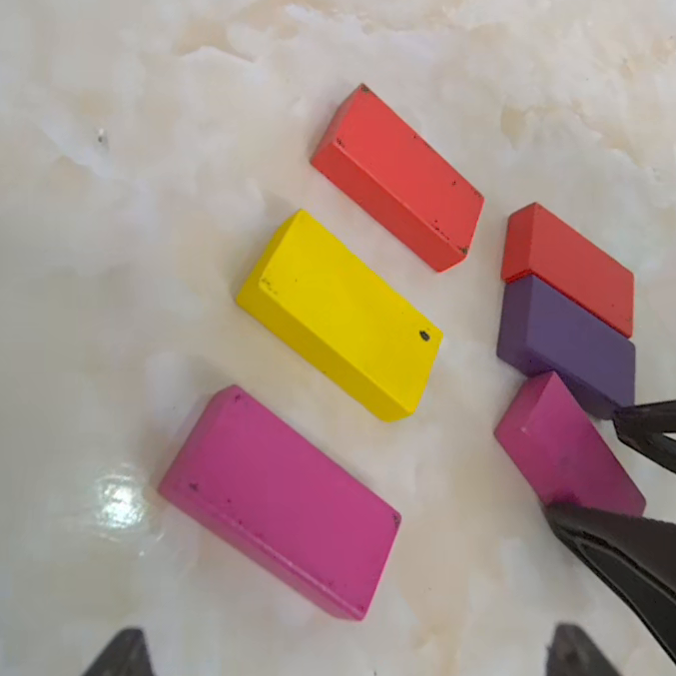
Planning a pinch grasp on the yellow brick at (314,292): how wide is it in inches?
1.3 inches
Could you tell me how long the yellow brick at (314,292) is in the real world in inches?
2.4 inches
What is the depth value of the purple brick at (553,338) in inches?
9.5 inches
